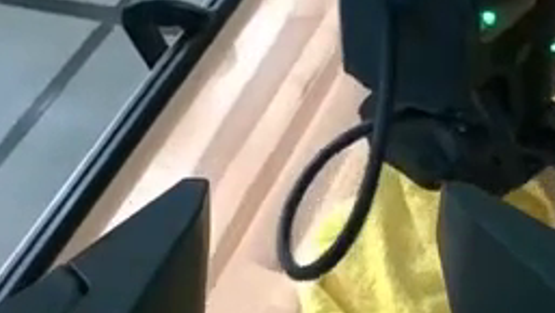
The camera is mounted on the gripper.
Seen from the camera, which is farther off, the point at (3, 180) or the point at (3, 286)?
The point at (3, 180).
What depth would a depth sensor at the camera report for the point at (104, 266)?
~7.6 cm.
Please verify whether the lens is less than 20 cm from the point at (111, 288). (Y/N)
Y.
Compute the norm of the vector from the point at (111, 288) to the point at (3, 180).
~202.9 cm.
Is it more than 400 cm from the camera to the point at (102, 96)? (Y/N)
N.
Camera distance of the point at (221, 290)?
~48.0 cm.
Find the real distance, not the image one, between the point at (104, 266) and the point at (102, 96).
~202.8 cm.
